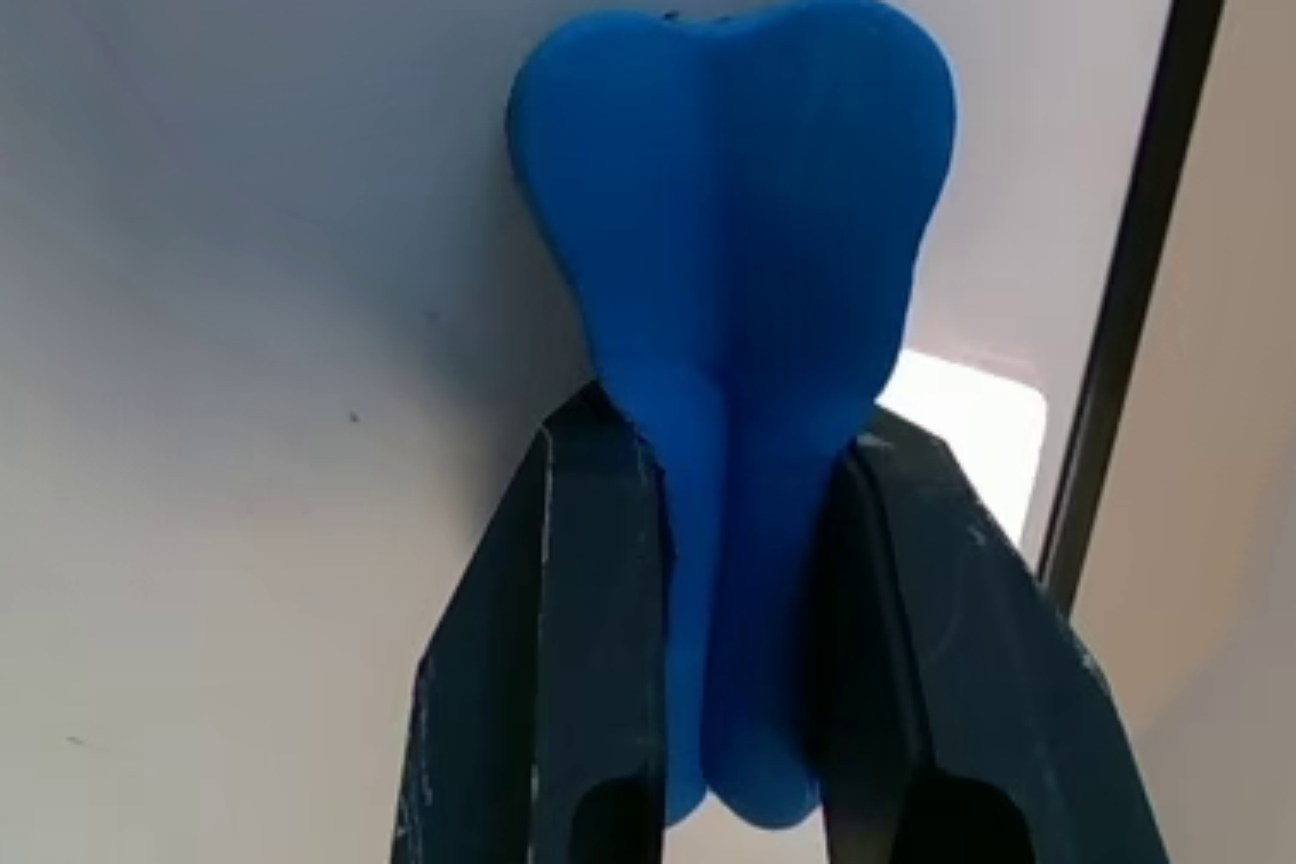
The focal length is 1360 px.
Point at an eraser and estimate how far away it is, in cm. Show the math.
Location: (732, 252)
Opposite edges: (724, 19), (793, 825)
Apparent size = sqrt((793 - 724)^2 + (825 - 19)^2) = 809 px
Real size: about 6.7 cm
Distance = focal length * real size / apparent size = 1360 * 6.7 / 809 = 11.3 cm
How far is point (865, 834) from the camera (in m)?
0.091
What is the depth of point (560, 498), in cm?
9.8
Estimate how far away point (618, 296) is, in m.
0.105
